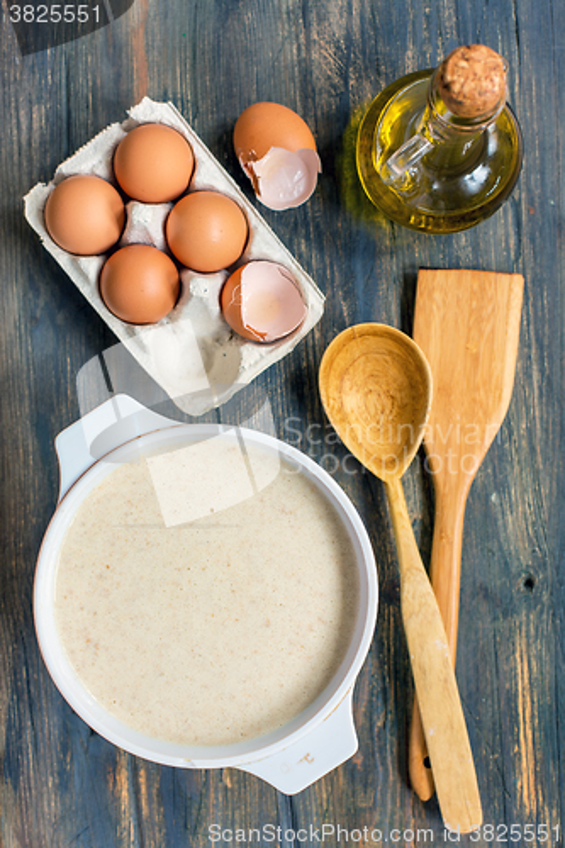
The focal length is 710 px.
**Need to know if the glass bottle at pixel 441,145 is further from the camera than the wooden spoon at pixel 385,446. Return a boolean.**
false

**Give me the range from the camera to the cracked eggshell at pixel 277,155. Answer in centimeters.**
It's 37.4 cm away.

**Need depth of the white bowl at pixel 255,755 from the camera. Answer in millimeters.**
Depth: 354 mm.

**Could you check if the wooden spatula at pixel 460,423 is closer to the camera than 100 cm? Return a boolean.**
true

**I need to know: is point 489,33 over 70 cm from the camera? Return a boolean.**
false

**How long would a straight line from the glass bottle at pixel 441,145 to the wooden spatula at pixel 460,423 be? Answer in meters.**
roughly 0.148 m

